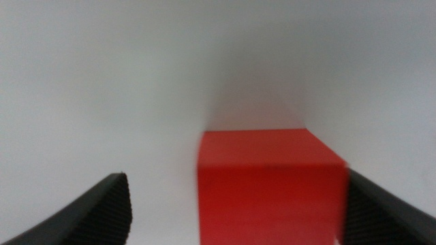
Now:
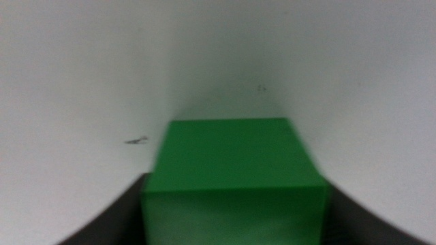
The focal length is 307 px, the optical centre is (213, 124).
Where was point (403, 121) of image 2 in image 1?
out of view
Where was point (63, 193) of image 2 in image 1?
out of view
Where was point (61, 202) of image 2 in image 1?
out of view
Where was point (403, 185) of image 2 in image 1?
out of view
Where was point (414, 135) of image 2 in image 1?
out of view
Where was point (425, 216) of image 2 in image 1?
out of view
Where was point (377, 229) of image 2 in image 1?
on the gripper
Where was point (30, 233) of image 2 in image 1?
out of view
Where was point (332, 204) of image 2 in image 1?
on the gripper
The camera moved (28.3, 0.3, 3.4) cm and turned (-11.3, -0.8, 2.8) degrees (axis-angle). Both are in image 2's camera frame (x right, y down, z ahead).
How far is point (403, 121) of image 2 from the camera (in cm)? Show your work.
Same point in image 1: out of view, so can't triangulate
Estimated depth ≈ 12.7 cm
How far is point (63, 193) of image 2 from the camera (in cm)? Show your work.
Same point in image 1: out of view, so can't triangulate
Estimated depth ≈ 13.7 cm
